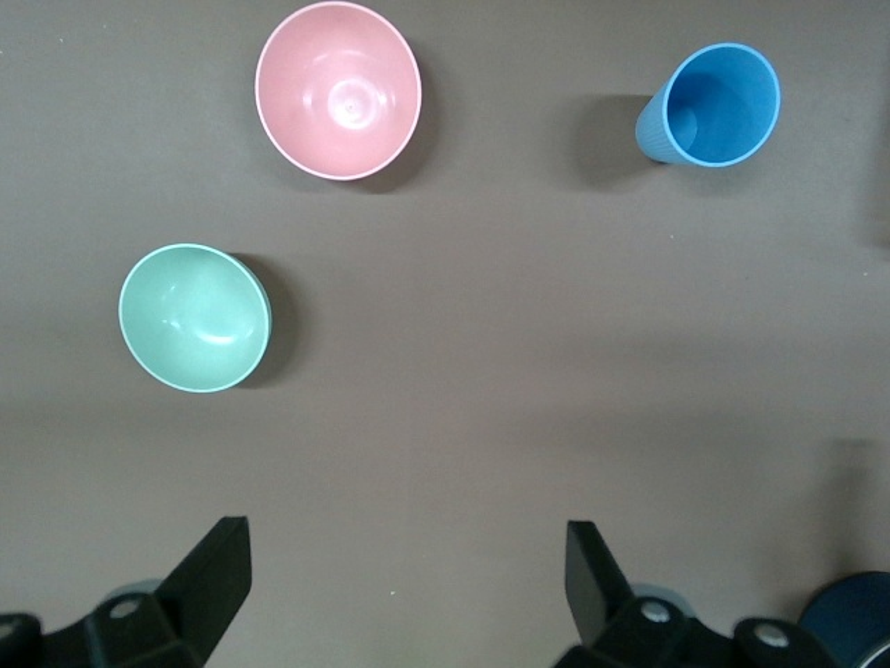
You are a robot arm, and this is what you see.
(1) In this wrist-cam shot, is the green bowl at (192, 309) on the left or the right side of the fingers? Answer in a sentence.
Solution: To line up with the green bowl, the gripper must shift left.
(2) wrist camera vertical offset from the gripper's centerline to the green bowl
Answer in millimeters. Roughly is fine. Answer in a sentence.
Solution: The up/down move of the end effector in its own frame that lines it up with the green bowl is 44 mm up.
